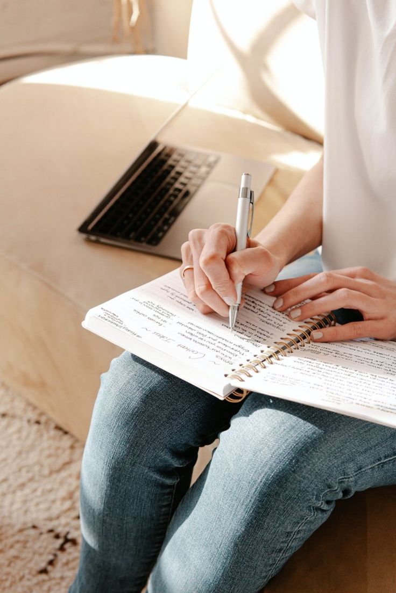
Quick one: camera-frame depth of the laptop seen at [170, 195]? 995 millimetres
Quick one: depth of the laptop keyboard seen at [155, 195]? 984 millimetres
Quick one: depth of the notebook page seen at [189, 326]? 691 millimetres
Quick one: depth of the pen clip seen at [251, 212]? 730 millimetres
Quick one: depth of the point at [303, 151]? 1091 millimetres
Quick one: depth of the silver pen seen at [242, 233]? 707 millimetres
